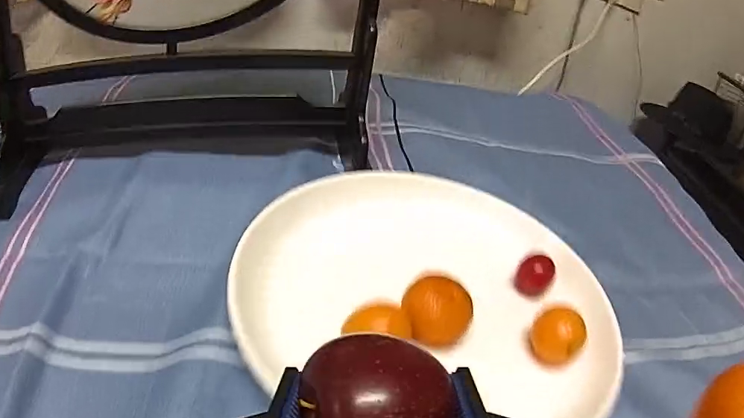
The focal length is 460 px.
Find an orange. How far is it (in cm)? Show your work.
Position in the image: (437, 307)
Opposite edges: (437, 274), (437, 346)
Size in the image = 346 - 274 = 72 px
Physical size ≈ 4.2 cm
Distance from the camera = focal length · physical size / size in the image = 460 · 4.2 / 72 = 26.8 cm
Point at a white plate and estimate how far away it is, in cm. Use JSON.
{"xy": [338, 244], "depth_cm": 33.1}
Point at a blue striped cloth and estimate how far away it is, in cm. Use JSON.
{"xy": [2, 361], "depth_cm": 21.1}
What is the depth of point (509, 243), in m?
0.357
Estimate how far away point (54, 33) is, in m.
0.811
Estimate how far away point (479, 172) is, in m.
0.462
